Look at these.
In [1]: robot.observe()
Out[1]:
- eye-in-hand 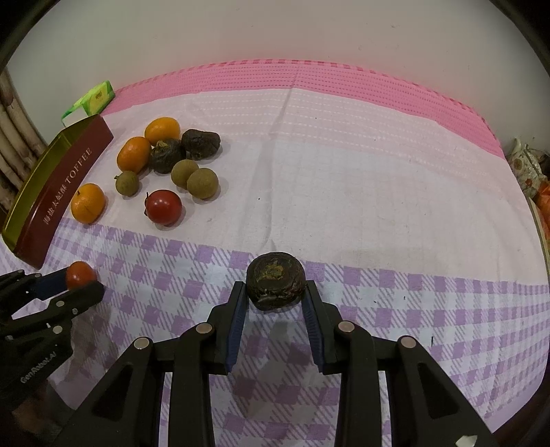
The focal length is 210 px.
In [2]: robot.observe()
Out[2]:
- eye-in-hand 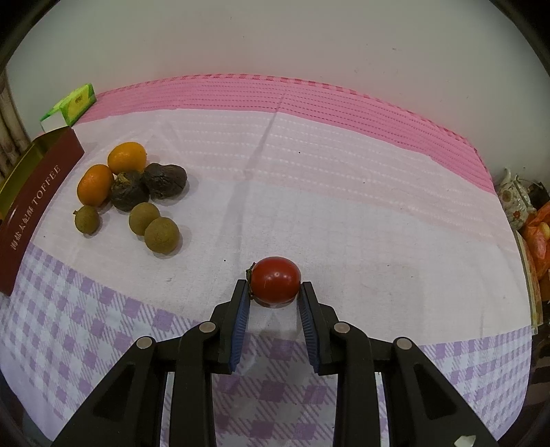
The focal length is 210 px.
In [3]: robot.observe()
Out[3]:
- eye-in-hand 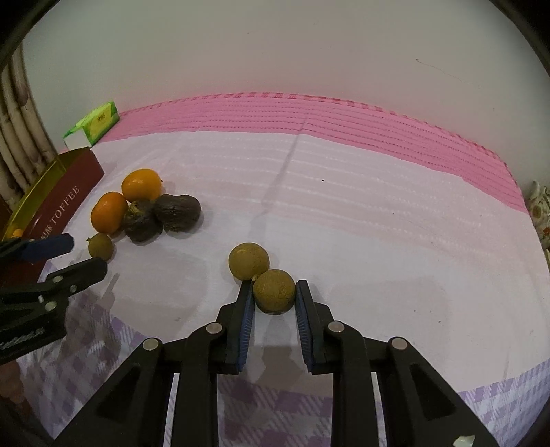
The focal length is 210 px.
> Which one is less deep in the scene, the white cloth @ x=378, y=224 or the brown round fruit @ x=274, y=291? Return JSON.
{"result": "brown round fruit"}
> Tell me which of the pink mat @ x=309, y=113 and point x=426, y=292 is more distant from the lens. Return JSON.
{"result": "pink mat @ x=309, y=113"}
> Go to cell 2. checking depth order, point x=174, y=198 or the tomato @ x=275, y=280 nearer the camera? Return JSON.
{"result": "tomato @ x=275, y=280"}
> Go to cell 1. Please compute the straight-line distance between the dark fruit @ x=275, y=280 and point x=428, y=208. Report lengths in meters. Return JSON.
{"result_m": 0.153}
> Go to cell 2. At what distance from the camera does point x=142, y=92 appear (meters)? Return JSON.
{"result_m": 0.292}
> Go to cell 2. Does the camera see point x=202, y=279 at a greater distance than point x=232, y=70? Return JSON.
{"result": false}
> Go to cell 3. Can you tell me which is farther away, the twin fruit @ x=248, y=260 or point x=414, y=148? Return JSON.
{"result": "point x=414, y=148"}
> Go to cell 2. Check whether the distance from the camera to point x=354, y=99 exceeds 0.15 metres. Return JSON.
{"result": true}
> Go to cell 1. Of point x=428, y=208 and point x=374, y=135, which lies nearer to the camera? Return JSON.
{"result": "point x=428, y=208"}
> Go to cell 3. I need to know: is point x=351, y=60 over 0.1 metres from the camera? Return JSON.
{"result": true}
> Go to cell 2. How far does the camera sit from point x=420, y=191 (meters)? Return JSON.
{"result_m": 0.196}
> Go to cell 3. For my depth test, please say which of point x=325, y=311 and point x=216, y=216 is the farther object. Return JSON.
{"result": "point x=216, y=216"}
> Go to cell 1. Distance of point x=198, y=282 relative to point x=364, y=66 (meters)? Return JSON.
{"result_m": 0.470}
